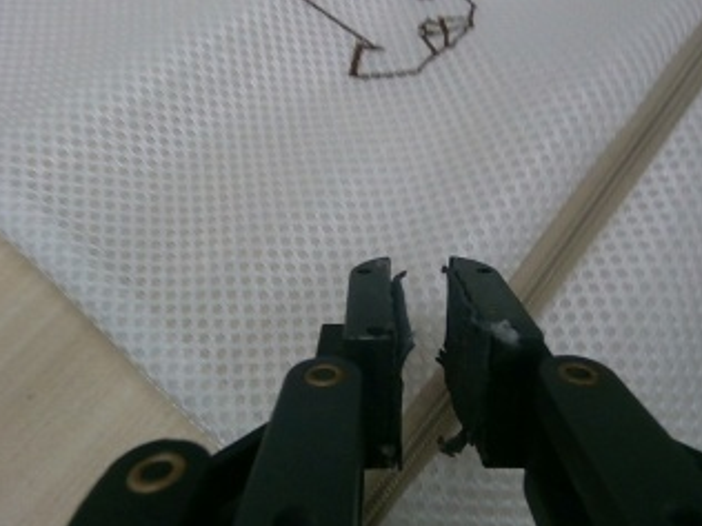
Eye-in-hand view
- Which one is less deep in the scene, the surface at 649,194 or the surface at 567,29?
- The surface at 649,194 is nearer.
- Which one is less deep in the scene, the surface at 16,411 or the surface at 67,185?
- The surface at 16,411 is nearer.
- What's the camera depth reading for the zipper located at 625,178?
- Roughly 14.2 cm from the viewpoint.
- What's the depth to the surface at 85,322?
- Around 13.5 cm.
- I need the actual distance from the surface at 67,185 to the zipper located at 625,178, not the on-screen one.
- About 17.0 cm apart.
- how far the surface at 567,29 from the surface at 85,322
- 19.0 cm or so.
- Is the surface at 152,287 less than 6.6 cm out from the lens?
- no
